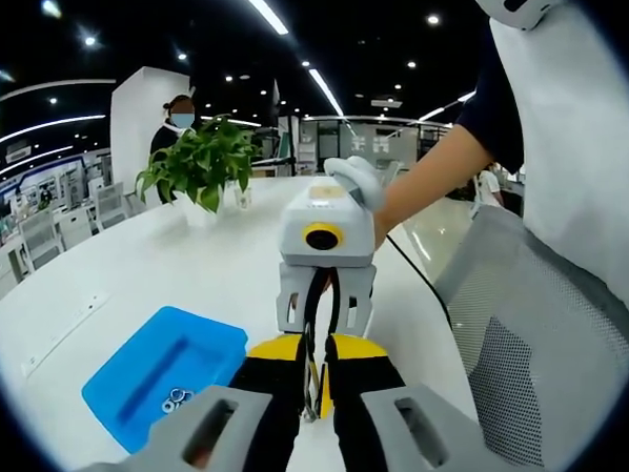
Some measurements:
Q1. Of the spot at column 241, row 293 and the spot at column 283, row 45, which has the smaller depth?
A1. the spot at column 241, row 293

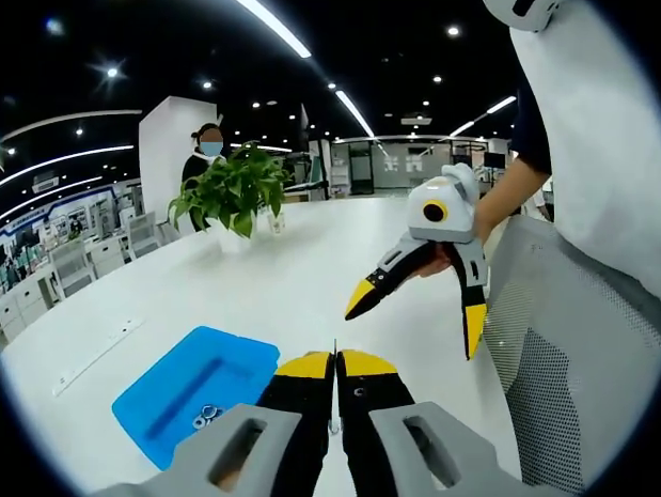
Q2. Of the spot at column 202, row 393 and the spot at column 366, row 108, which has the smaller depth?
A2. the spot at column 202, row 393

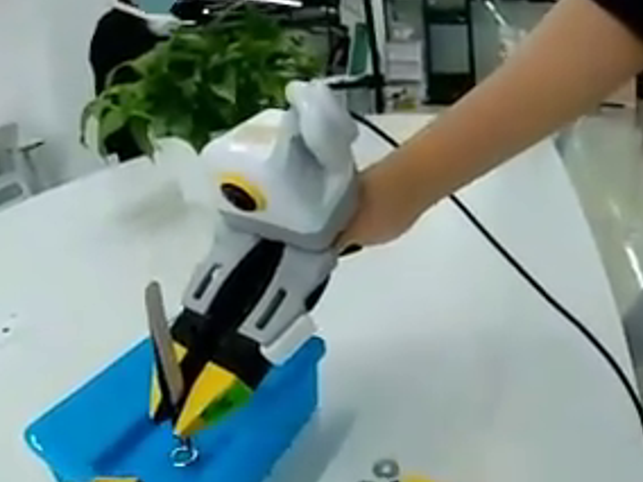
Q3. Of the spot at column 542, row 39 and the spot at column 7, row 229, which has the smaller depth?
A3. the spot at column 542, row 39

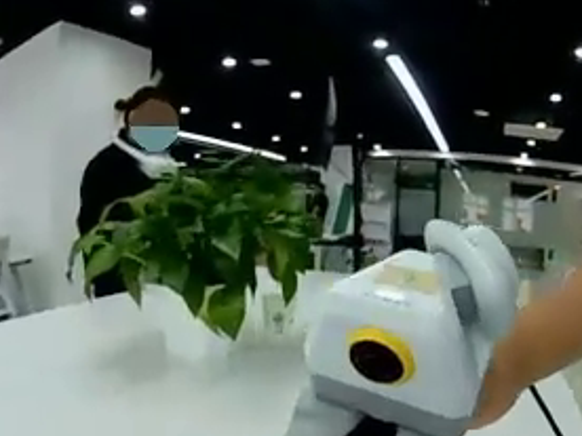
Q4. Of the spot at column 273, row 394 and the spot at column 306, row 293, which has the smaller depth?
A4. the spot at column 273, row 394

